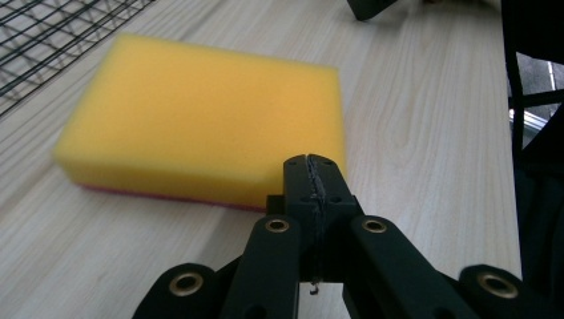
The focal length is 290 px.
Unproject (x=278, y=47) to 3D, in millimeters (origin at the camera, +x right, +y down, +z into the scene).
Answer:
(-2, -76, 195)

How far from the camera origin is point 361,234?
0.221 feet

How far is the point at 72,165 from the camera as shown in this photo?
112 millimetres

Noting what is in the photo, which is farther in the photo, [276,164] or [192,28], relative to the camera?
[192,28]

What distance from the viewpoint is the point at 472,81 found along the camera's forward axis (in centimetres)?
21.3

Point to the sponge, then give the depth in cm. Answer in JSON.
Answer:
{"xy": [206, 126], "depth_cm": 12.5}

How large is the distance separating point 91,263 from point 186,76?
0.089 metres

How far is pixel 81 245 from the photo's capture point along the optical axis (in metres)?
0.116

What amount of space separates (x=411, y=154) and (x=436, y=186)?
0.022 meters

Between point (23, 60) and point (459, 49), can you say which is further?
point (459, 49)

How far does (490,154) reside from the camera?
0.179 metres

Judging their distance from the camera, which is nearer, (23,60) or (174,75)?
(174,75)

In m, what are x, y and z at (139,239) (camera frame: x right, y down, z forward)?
(-0.060, 0.034, 0.121)

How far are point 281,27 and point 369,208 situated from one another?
141mm

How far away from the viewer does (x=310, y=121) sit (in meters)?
0.138

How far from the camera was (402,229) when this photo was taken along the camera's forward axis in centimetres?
14.4

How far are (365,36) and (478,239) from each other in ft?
0.517

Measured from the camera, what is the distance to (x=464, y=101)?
20.0 cm
